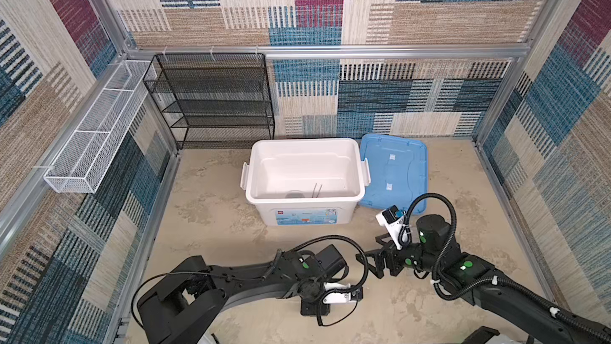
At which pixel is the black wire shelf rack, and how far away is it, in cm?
(203, 98), 111.7 cm
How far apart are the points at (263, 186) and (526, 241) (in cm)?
87.7
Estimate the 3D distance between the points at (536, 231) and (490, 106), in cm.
45.8
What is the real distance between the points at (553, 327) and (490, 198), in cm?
65.7
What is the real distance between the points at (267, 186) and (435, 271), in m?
0.64
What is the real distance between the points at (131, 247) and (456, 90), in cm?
118.9
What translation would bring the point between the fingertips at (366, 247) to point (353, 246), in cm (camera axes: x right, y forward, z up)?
-4.5, -9.2, 2.4
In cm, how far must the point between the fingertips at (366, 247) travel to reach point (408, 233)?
13.0
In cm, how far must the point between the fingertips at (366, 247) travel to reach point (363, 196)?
14.0
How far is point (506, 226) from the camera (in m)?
1.00
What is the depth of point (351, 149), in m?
0.98
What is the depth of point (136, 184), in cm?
101.0
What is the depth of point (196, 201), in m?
1.07
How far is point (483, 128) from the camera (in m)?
1.23
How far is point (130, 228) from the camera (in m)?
0.97
